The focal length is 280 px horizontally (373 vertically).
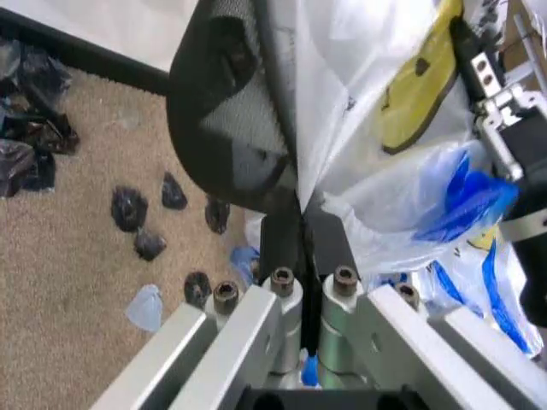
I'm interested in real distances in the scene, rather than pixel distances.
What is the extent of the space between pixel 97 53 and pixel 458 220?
0.524 meters

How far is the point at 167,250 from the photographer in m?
0.481

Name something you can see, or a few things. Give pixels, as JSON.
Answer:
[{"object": "black wire-mesh trash bin", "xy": [226, 110]}]

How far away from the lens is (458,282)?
62.3 cm

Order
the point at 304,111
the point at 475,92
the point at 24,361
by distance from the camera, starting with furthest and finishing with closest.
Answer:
the point at 24,361
the point at 475,92
the point at 304,111

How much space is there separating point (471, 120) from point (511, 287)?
19.96 inches

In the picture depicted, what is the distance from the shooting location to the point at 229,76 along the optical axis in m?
0.126

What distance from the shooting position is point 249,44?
0.123 m

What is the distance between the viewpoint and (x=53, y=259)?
1.185 feet

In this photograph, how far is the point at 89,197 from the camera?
41.3cm

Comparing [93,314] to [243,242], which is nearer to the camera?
[93,314]

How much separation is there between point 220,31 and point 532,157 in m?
0.209

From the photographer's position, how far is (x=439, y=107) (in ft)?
0.738

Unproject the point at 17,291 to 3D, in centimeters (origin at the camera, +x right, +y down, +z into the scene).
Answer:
(-30.4, 7.7, 32.8)

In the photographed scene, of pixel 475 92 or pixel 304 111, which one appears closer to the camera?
pixel 304 111

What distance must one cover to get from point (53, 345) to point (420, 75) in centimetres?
46.0

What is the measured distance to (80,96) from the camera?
44.5cm

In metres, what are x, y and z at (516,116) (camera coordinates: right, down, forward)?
(0.179, -0.049, 0.201)
